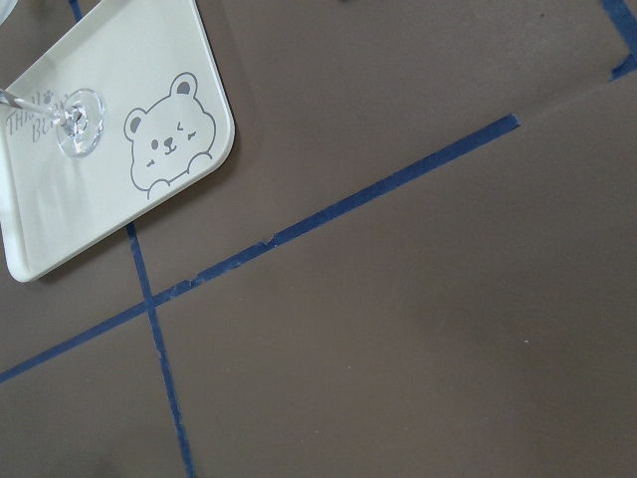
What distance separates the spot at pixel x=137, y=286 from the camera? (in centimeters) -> Approx. 41.3 cm
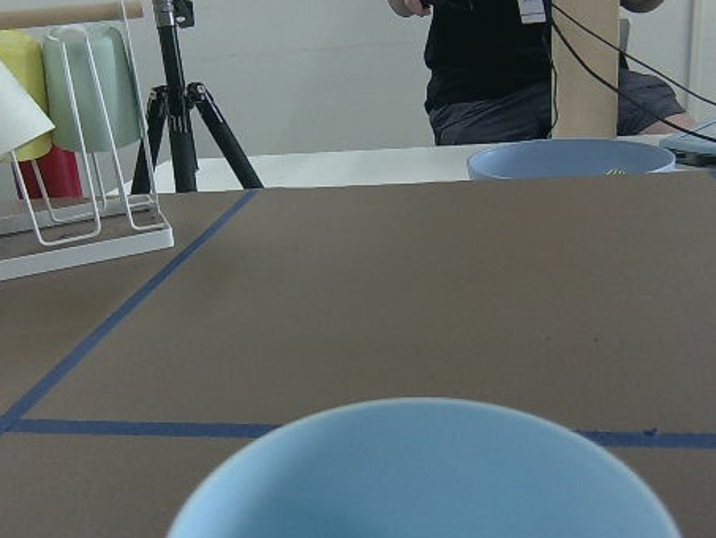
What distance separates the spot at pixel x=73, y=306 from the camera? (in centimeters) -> Approx. 44.4 cm
